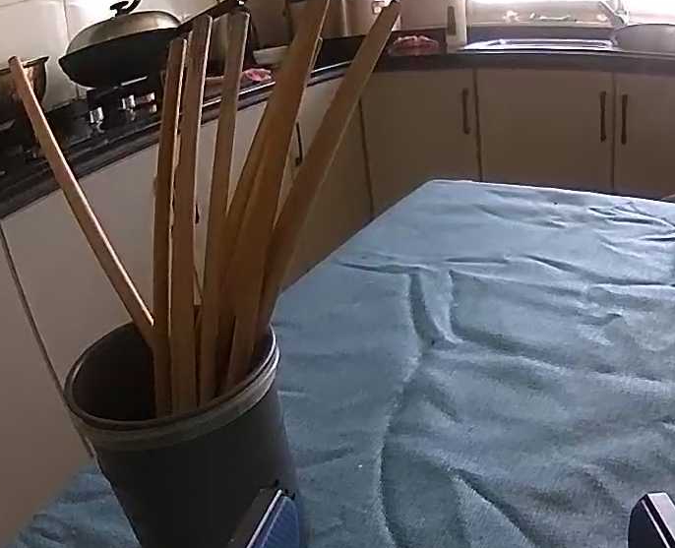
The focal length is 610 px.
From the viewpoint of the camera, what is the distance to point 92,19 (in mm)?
1504

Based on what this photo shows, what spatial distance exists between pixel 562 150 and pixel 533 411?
4.389 feet

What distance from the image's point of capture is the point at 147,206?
110.7 cm

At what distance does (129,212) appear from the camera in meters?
1.072

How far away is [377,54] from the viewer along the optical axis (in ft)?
0.634

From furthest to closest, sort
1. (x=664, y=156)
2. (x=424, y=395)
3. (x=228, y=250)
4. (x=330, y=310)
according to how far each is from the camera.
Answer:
(x=664, y=156)
(x=330, y=310)
(x=424, y=395)
(x=228, y=250)

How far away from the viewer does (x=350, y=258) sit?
1.688 feet

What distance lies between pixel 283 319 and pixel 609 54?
1.276m

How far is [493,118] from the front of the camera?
61.10 inches

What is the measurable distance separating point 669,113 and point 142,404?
1456 millimetres

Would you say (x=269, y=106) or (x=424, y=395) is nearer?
(x=269, y=106)

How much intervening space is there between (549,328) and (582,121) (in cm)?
123.2

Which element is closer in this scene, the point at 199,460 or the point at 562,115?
the point at 199,460

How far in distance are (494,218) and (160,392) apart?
410mm

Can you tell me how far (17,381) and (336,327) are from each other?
71.7 centimetres

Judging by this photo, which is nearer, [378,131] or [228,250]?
[228,250]

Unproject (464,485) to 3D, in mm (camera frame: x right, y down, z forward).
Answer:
(58, 98, 264)

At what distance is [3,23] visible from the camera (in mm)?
1264

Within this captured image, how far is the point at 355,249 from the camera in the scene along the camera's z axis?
1.734 feet

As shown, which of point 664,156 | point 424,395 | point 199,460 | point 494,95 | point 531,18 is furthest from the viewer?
point 531,18

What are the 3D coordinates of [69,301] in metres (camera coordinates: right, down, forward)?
(-0.466, 0.036, 0.970)

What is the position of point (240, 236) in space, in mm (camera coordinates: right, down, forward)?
(-37, -14, 227)

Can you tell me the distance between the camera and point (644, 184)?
1.402 m
